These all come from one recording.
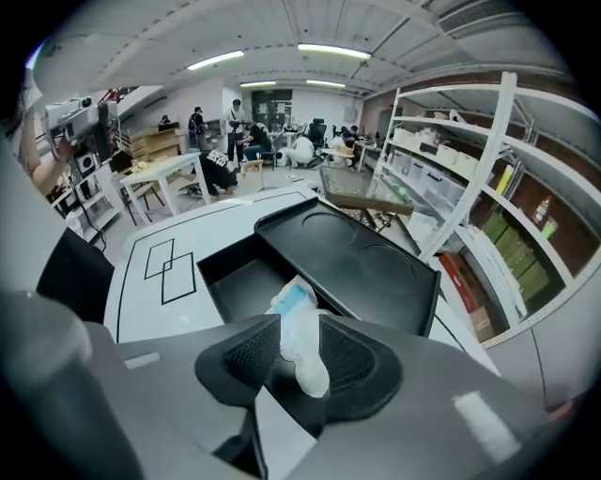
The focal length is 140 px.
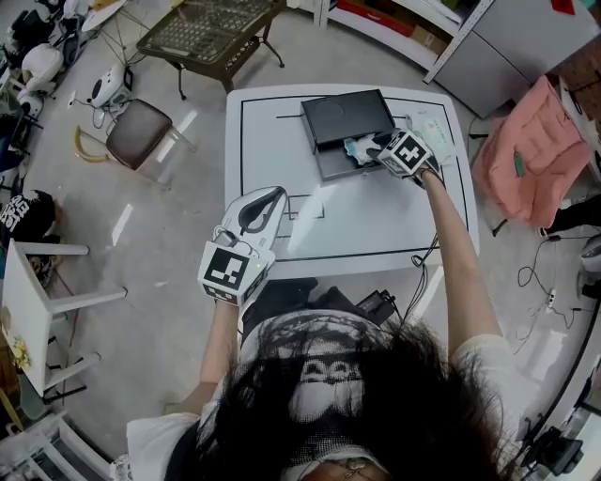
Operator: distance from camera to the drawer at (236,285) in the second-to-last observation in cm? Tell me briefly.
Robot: About 19.4 cm.
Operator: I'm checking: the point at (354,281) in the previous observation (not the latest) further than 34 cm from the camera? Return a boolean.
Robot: false
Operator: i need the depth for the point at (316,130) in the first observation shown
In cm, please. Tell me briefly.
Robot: 366.2 cm from the camera.
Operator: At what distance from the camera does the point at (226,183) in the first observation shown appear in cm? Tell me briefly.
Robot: 182.7 cm from the camera.
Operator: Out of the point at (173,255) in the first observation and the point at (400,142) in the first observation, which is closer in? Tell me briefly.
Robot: The point at (173,255) in the first observation is closer to the camera.
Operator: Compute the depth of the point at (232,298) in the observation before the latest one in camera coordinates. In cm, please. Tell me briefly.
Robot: About 17.9 cm.
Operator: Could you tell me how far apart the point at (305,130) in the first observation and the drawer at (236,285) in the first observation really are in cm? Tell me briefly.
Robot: ~644.6 cm
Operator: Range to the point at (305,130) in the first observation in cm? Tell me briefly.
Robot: 475.3 cm.
